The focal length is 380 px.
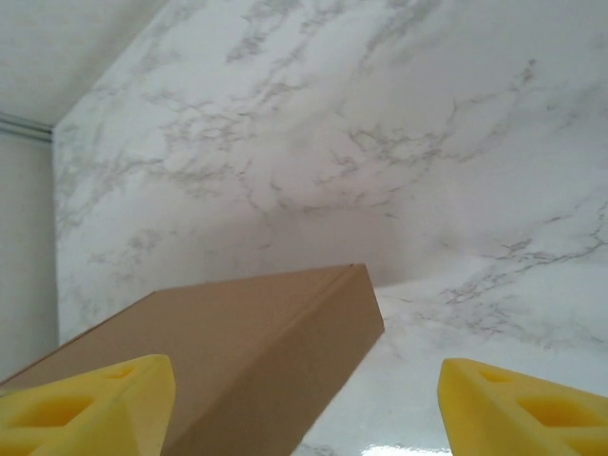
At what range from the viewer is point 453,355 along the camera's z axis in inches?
10.75

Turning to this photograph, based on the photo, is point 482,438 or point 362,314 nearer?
point 482,438

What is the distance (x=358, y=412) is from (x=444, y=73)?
0.939 feet

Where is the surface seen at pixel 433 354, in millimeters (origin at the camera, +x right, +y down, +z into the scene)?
(98, 94, 282)

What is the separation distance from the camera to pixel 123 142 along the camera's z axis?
23.85 inches

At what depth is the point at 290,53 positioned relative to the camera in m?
0.393

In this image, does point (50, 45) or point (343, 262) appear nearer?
point (343, 262)

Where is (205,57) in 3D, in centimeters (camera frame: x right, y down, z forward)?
(-12.8, -22.6, 48.5)

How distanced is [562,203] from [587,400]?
211 mm

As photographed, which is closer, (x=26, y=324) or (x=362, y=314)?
(x=362, y=314)

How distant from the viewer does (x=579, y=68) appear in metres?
0.238

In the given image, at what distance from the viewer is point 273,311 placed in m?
0.206

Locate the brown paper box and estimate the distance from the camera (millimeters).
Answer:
(237, 351), 174 millimeters

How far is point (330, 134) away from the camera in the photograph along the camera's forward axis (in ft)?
1.161

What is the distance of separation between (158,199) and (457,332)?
1.401 feet

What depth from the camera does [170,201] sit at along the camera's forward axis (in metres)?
0.510

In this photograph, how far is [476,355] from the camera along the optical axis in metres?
0.264

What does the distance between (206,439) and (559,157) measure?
0.260 metres
